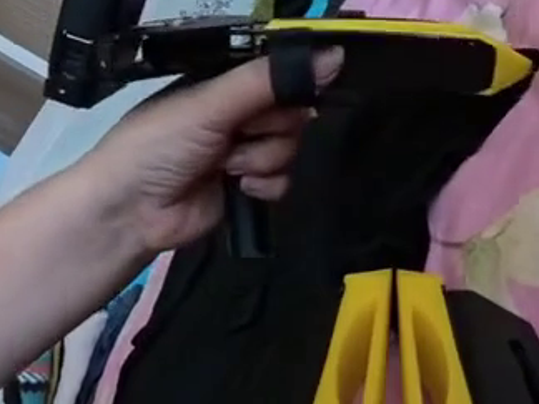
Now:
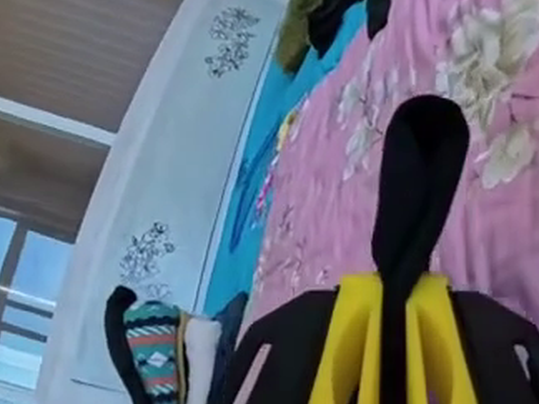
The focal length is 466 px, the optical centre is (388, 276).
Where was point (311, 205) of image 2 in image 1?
hidden
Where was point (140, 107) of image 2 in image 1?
hidden
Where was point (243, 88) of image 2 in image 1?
hidden
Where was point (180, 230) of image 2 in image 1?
hidden
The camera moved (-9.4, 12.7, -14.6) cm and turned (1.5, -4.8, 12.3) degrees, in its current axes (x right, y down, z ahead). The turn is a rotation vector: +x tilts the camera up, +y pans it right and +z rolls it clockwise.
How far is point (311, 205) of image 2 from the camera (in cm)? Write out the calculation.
Match in image 1: hidden, so can't triangulate
Estimated depth ≈ 84.4 cm
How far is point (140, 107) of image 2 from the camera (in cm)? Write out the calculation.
Match in image 1: hidden, so can't triangulate
Estimated depth ≈ 167.9 cm
